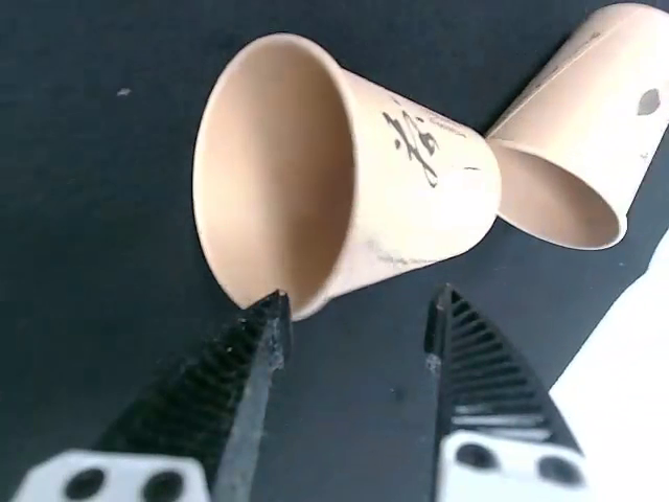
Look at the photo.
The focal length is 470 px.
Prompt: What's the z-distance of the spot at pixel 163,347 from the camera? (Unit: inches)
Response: 7.4 inches

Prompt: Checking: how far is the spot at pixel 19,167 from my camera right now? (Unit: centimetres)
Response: 13.1 centimetres

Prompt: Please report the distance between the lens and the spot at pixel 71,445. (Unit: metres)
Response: 0.183 metres

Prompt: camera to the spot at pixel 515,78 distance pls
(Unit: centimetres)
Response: 23.9 centimetres

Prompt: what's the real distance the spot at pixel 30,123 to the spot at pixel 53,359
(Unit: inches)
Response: 3.2 inches

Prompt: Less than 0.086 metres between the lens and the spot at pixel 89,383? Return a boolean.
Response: false

